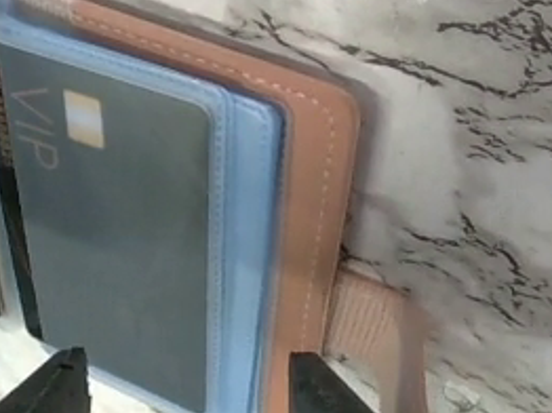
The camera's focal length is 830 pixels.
Query: For this image, is the spot at pixel 420,57 less than 0.1m away from the camera? Write 1 for yes and 0 for no.
Result: 0
Query: Is the spot at pixel 454,228 more than 0.1m from where the picture was taken? Write 1 for yes and 0 for no.
Result: 1
Query: Depth reading at the spot at pixel 527,226? Use a full sentence.
Result: From the viewpoint of this photo, the spot at pixel 527,226 is 0.138m away.
Query: Please compute the straight-line distance between the spot at pixel 215,222 and the spot at pixel 527,226. Use a full sentence.
Result: The distance from the spot at pixel 215,222 to the spot at pixel 527,226 is 0.057m.
Query: Need to know if the spot at pixel 361,123 is further from the camera than the spot at pixel 5,192. Write 1 for yes and 0 for no.
Result: 0
Query: Depth estimate for the spot at pixel 215,222, please. Use a full sentence.
Result: The spot at pixel 215,222 lies at roughly 0.160m from the camera.
Query: Say how far the spot at pixel 454,228 is from the spot at pixel 420,57. Use a full sentence.
Result: The spot at pixel 420,57 lies at a distance from the spot at pixel 454,228 of about 0.031m.
